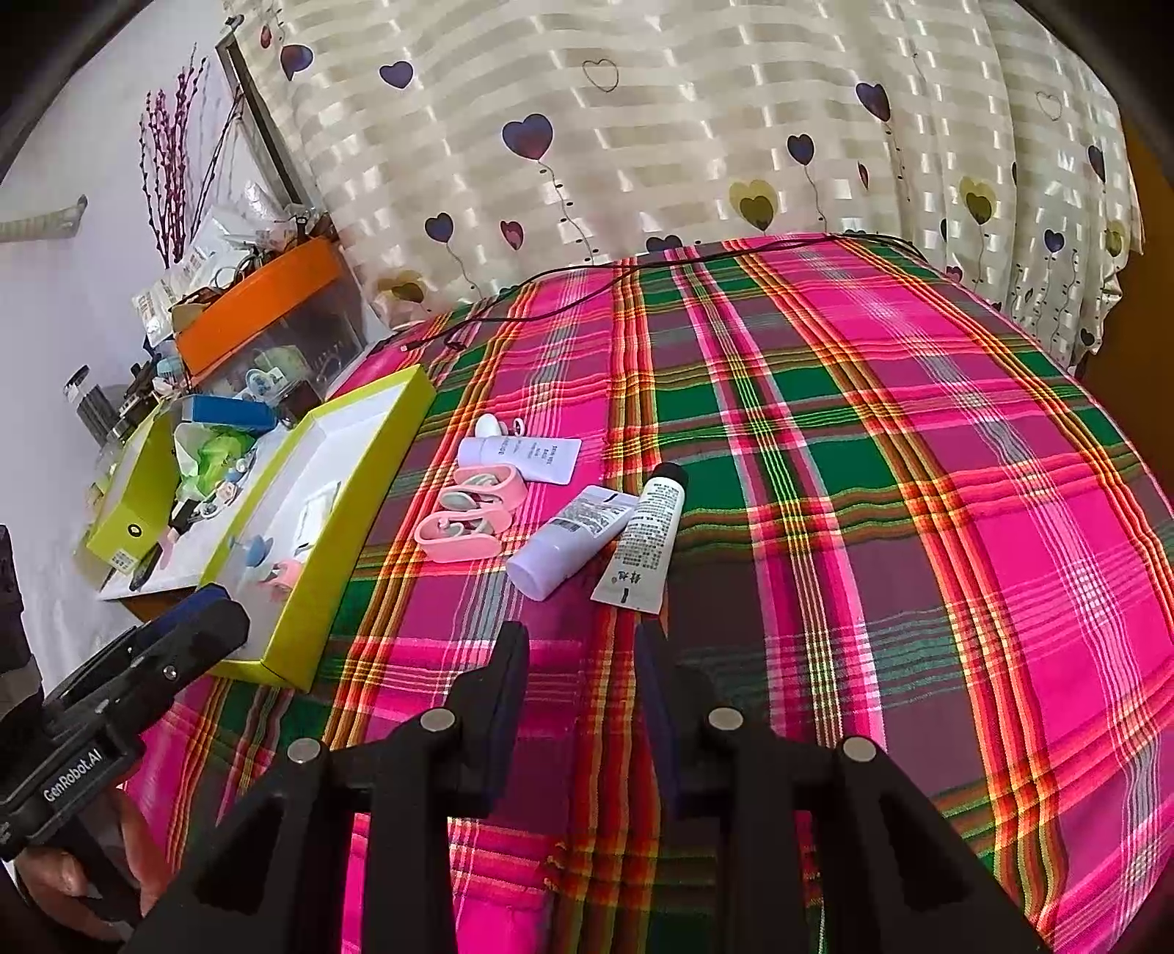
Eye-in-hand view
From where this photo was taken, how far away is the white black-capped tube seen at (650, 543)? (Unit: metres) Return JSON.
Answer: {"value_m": 0.182}
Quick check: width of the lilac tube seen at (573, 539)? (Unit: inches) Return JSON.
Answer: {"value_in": 1.0}
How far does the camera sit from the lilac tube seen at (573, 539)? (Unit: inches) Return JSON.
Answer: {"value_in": 7.4}
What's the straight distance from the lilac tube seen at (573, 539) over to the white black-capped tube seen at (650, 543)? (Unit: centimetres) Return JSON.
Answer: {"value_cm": 3.2}
